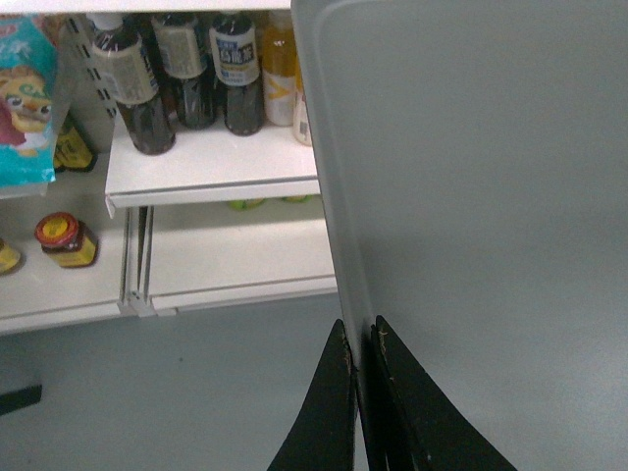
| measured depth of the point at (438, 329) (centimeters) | 10.2 |
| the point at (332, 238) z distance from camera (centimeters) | 10.9 |
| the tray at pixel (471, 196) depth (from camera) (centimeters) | 12.1 |
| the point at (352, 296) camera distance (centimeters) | 9.9 |
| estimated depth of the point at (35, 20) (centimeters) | 61.6 |
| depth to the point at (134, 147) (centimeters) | 63.4 |
